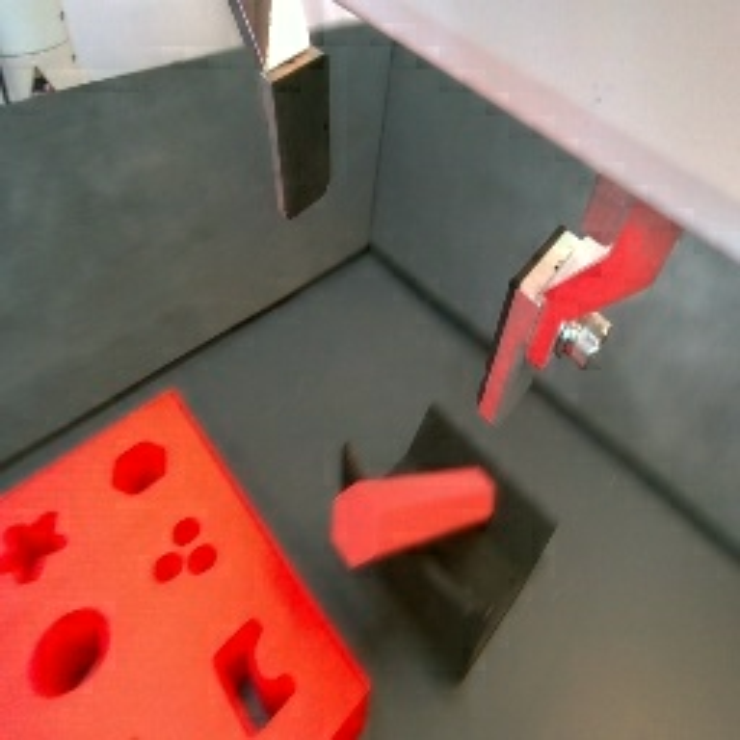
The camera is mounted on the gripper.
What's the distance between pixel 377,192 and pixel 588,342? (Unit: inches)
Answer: 20.1 inches
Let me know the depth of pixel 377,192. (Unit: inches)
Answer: 22.6 inches
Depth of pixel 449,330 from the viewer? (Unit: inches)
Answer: 19.6 inches
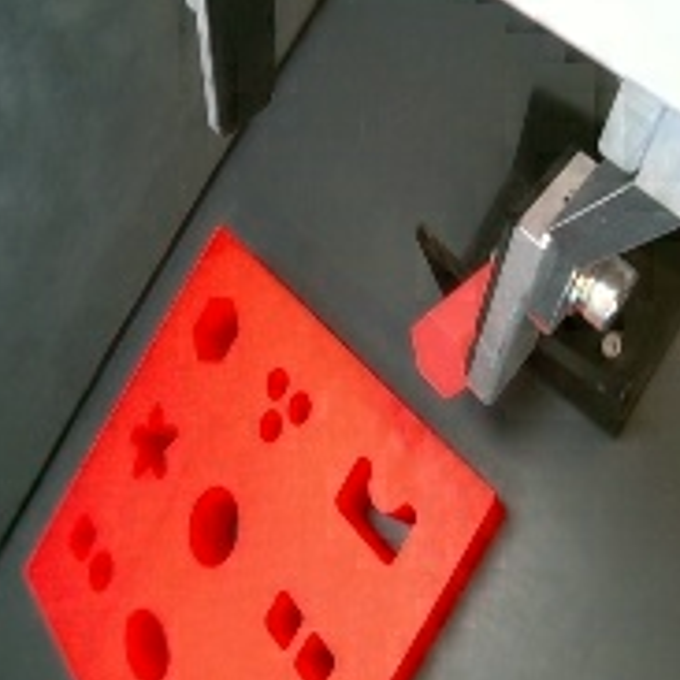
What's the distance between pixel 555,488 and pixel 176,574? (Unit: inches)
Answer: 8.9 inches
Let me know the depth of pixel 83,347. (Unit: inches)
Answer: 18.3 inches
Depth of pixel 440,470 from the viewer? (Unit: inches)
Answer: 12.1 inches
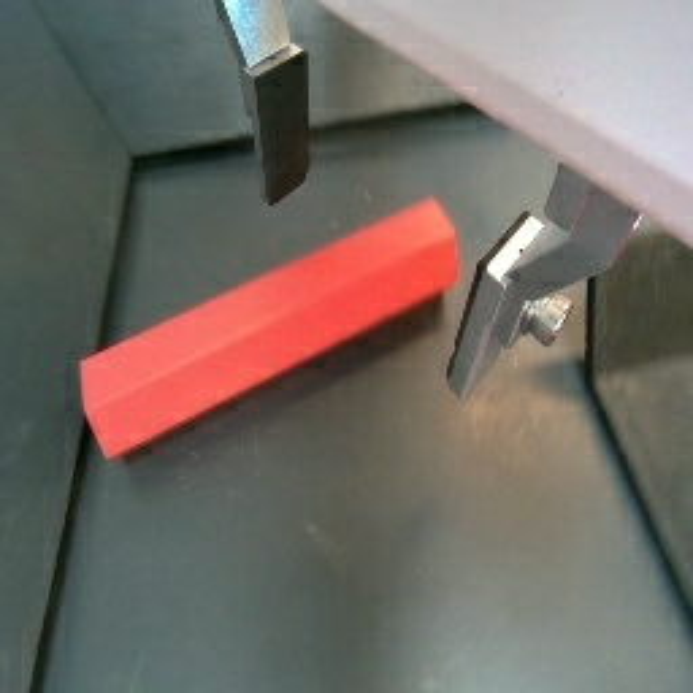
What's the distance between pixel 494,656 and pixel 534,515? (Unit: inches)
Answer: 1.6 inches
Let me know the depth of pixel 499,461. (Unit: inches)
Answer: 6.4 inches
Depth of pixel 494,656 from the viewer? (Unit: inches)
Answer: 5.3 inches
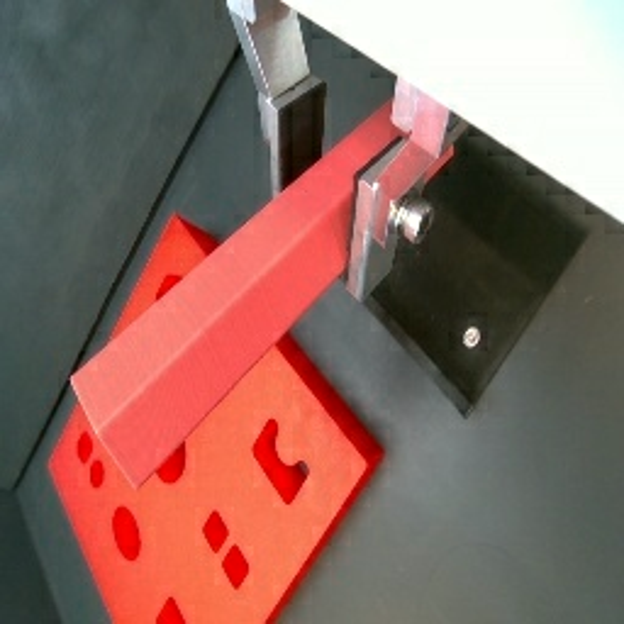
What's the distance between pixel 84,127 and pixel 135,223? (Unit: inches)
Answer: 3.2 inches
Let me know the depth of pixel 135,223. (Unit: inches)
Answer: 16.0 inches
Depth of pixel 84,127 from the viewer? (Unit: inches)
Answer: 14.5 inches
